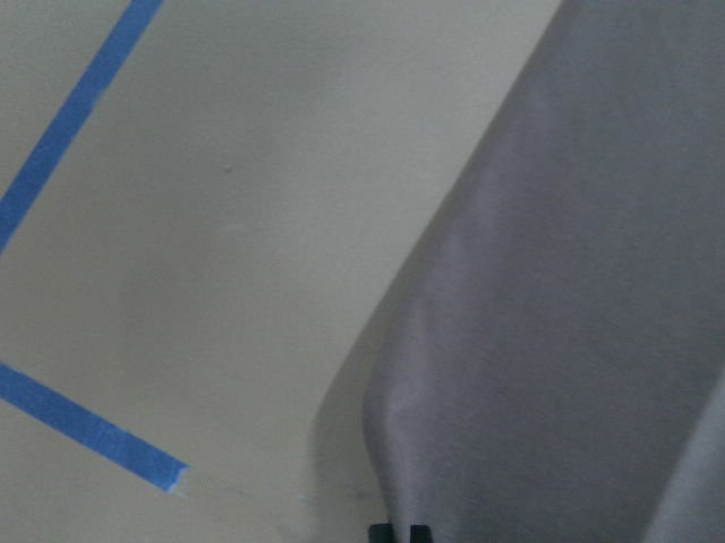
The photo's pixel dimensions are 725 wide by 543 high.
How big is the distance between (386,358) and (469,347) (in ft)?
0.091

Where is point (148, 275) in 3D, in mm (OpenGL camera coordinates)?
(-72, 0, -178)

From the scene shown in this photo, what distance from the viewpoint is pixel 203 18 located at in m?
0.190

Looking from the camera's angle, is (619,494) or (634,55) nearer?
(619,494)

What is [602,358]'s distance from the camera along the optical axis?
0.175 m

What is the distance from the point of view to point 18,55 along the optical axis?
188 millimetres

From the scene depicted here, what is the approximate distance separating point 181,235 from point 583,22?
16.3 centimetres

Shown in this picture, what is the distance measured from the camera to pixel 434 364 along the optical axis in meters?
0.173

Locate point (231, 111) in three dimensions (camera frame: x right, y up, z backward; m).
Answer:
(-0.046, 0.057, -0.185)

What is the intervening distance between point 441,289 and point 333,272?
0.037m

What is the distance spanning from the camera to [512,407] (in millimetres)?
172

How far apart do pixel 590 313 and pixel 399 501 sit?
8.8 cm

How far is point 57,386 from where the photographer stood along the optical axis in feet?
0.568

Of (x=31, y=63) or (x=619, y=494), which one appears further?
(x=31, y=63)

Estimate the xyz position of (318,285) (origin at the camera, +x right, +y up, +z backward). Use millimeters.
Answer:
(-15, -4, -178)

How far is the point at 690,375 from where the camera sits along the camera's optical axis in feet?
0.569

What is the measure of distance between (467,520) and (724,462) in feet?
0.280

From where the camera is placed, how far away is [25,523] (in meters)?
0.167

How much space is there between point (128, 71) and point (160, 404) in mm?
117

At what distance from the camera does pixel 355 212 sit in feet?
0.594
